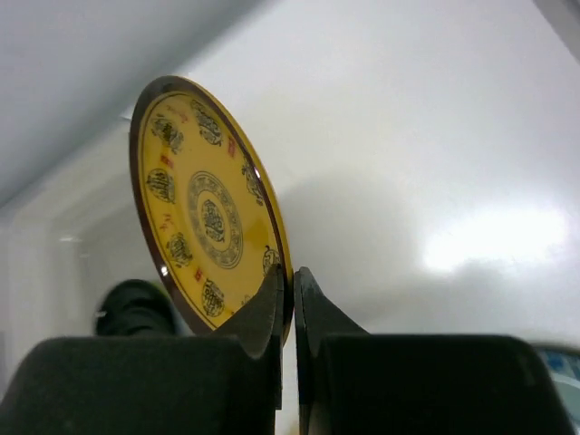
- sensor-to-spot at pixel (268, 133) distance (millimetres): 431
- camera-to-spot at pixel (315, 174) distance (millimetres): 395
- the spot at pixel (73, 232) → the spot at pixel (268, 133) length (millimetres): 362
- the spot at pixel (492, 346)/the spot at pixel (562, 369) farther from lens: spot at pixel (562, 369)
